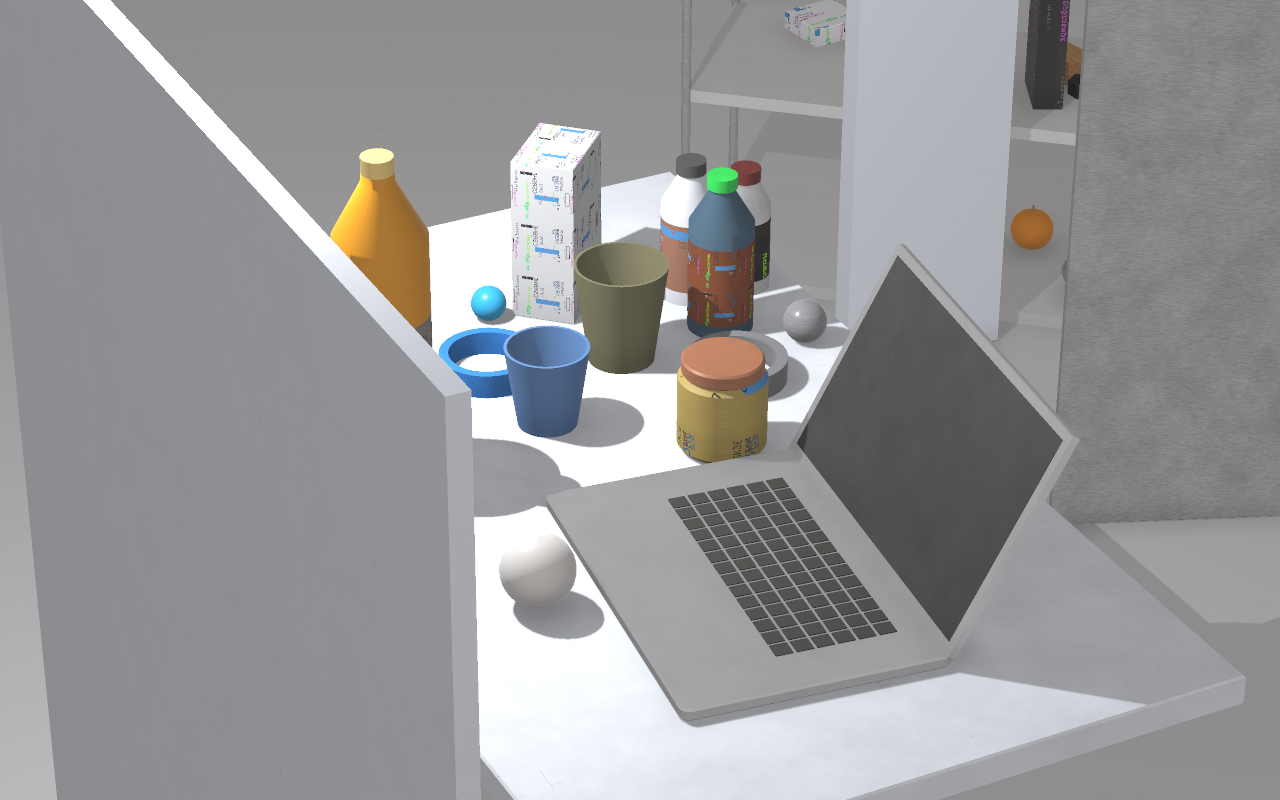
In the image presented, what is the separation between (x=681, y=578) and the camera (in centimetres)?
310.5

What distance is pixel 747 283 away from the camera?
3472 millimetres

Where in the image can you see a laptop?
(821, 512)

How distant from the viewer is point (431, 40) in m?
5.753

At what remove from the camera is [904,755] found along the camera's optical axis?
114.29 inches

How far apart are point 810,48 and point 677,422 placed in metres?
1.806

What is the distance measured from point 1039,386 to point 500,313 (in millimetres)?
1465

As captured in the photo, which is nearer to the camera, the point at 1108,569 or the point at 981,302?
the point at 1108,569

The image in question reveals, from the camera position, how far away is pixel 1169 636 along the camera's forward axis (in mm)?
3052

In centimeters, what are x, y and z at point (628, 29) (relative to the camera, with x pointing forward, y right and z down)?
(579.2, -1.9, -60.1)

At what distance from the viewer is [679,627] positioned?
3040 millimetres

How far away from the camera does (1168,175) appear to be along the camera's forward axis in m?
4.265

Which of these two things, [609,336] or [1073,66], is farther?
[1073,66]

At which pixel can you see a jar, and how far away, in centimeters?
(722, 400), 324.9 centimeters

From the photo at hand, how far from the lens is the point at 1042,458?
9.714 ft

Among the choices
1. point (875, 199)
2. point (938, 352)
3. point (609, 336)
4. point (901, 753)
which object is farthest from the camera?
point (875, 199)

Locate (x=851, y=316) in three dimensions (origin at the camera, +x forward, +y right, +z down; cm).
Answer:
(476.9, 28.3, -11.2)

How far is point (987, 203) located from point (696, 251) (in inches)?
55.21

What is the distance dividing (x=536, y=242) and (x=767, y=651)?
63.3 centimetres
